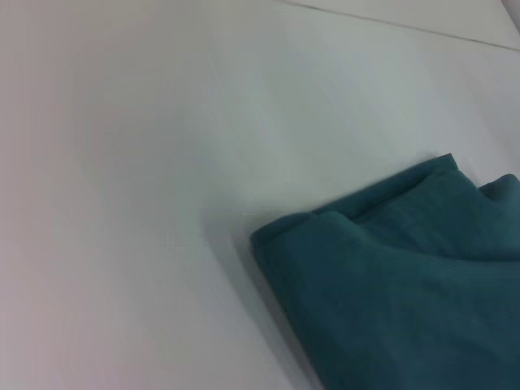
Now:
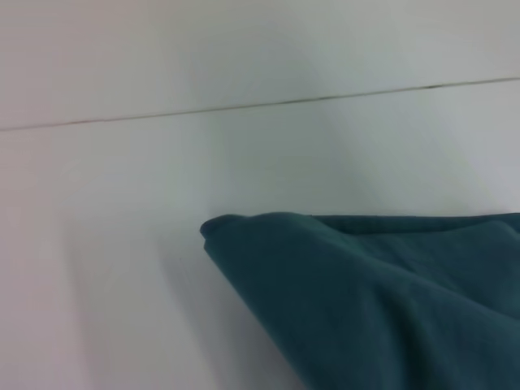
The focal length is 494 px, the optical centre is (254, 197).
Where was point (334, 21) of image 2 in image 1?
out of view
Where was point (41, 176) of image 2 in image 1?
out of view
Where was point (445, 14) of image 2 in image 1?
out of view
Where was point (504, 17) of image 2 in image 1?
out of view
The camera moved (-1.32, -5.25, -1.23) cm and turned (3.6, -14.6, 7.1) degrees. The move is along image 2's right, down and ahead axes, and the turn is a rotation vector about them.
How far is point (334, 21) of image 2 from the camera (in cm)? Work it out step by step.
In image 1: out of view, so can't triangulate
Depth: about 41.2 cm
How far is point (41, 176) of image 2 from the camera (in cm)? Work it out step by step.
In image 1: out of view, so can't triangulate
Depth: about 26.2 cm
